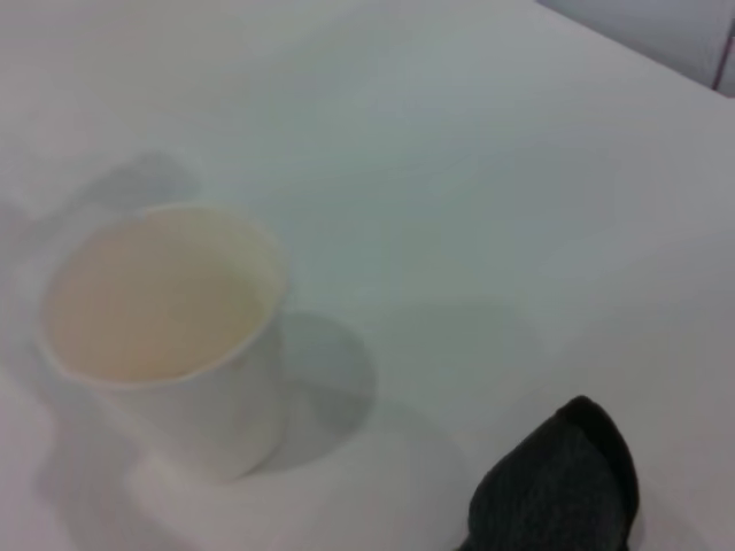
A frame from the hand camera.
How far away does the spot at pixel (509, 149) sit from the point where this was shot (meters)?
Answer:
0.378 m
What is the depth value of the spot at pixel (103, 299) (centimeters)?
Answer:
22.8 cm
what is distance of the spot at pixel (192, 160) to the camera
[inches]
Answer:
15.3 in
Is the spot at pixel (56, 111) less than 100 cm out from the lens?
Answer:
Yep
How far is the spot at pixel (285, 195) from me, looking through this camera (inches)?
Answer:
14.4 in
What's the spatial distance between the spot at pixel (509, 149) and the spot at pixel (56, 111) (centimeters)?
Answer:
27.2 cm
